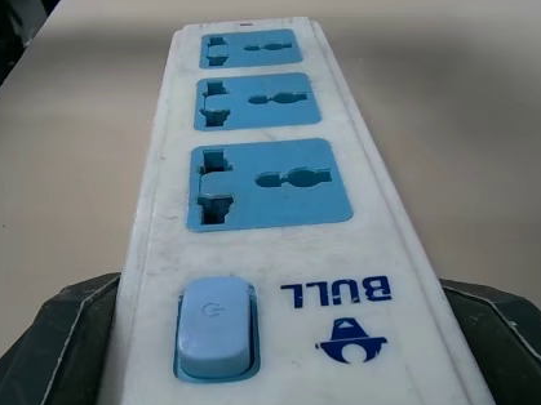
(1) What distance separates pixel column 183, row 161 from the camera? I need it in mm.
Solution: about 113 millimeters
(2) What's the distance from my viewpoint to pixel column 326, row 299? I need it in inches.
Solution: about 3.1 inches
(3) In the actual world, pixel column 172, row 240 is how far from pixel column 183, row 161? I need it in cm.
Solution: about 2.8 centimeters
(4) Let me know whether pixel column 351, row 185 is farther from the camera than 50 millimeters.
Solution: yes
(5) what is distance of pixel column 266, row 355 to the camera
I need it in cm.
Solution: about 7.1 centimeters
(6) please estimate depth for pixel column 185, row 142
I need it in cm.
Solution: about 12.0 centimeters
